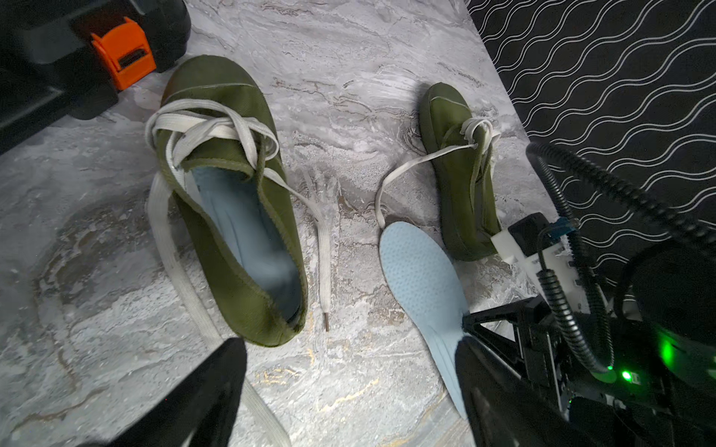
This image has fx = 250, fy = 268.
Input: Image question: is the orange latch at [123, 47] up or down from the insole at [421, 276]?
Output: up
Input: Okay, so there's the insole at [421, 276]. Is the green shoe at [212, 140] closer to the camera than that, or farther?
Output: closer
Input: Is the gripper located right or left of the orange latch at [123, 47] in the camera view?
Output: right
